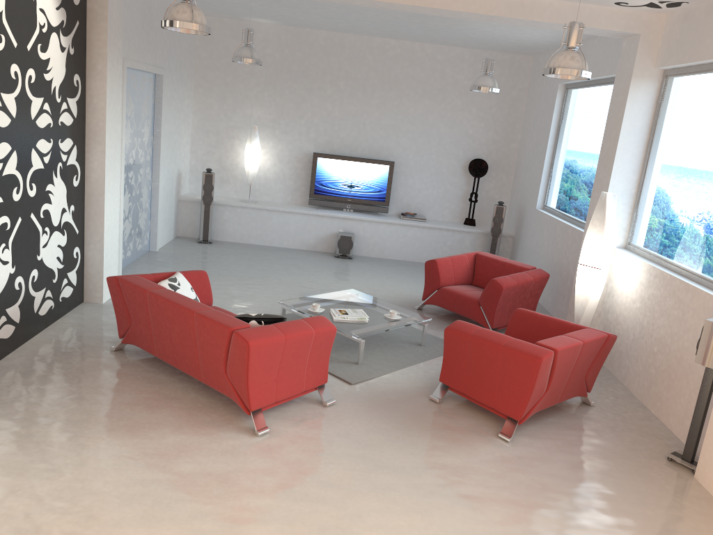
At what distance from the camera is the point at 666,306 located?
17.6 feet

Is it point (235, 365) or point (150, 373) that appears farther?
point (150, 373)

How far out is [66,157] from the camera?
227 inches

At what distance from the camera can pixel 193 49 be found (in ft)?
32.4

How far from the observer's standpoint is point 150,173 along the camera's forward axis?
866cm

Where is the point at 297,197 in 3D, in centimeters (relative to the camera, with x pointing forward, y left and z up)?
(1060, 101, 120)

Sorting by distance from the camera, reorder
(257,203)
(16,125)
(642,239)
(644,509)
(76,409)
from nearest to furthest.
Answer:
1. (644,509)
2. (76,409)
3. (16,125)
4. (642,239)
5. (257,203)

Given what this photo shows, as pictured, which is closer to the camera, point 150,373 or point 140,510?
point 140,510

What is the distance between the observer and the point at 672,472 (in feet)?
14.6

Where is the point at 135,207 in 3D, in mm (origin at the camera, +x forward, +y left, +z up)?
(8152, 2919, 795)

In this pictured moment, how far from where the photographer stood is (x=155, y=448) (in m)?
3.99

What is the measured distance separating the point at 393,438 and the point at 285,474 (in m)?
0.93

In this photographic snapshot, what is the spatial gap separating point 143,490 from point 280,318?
1.53 meters

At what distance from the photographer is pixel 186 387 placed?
4869mm

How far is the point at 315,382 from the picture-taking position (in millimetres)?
4809

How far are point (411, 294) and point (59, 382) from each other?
4710 millimetres

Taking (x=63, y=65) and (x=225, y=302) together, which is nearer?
(x=63, y=65)

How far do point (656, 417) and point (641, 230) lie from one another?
192 centimetres

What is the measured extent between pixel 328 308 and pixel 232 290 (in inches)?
69.7

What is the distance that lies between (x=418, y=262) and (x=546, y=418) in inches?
210

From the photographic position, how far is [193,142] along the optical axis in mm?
10363

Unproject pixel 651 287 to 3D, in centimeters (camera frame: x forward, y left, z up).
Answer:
(567, -271, -18)

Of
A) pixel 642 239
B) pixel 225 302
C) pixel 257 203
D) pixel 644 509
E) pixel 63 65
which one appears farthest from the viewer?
pixel 257 203
